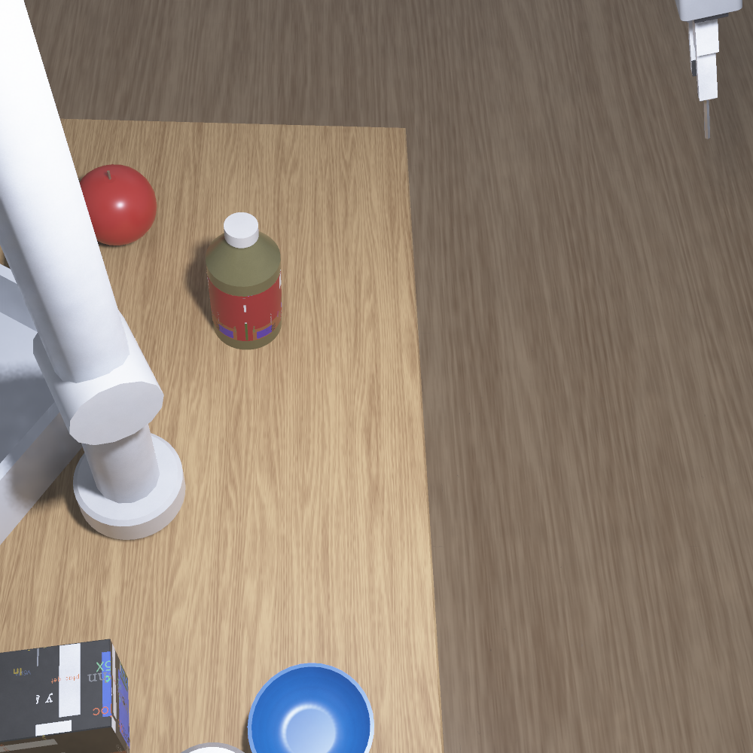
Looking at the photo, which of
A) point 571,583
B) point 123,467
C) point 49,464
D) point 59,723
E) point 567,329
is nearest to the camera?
point 59,723

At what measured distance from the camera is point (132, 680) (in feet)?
2.73

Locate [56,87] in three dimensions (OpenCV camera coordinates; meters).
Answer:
(-0.625, -0.565, 2.040)

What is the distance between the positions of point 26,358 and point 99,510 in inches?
7.85

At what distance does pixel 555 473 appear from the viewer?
1643mm

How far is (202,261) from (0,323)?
8.08 inches

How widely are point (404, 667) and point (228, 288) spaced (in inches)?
14.25

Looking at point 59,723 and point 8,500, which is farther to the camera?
point 8,500

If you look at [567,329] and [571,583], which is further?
[567,329]

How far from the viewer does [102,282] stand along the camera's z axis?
0.66 m

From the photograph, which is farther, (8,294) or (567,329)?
(567,329)

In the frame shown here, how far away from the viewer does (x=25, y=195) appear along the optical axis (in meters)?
0.56

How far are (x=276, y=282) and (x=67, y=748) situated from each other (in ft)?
1.41

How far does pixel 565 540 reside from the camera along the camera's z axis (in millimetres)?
1581

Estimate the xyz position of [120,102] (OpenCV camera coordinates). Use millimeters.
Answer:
(-498, -532, 2029)

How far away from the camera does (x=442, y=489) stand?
1615 mm

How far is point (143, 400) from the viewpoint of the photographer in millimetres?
745

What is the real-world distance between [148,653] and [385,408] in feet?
1.01

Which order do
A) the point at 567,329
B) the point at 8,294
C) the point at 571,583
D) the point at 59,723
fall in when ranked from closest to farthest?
1. the point at 59,723
2. the point at 8,294
3. the point at 571,583
4. the point at 567,329

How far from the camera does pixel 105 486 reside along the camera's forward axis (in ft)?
2.82

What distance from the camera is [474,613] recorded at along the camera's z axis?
1.51 m

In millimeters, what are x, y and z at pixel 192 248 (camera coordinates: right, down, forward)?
(-190, -132, 1076)

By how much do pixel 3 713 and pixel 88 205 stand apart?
498 mm
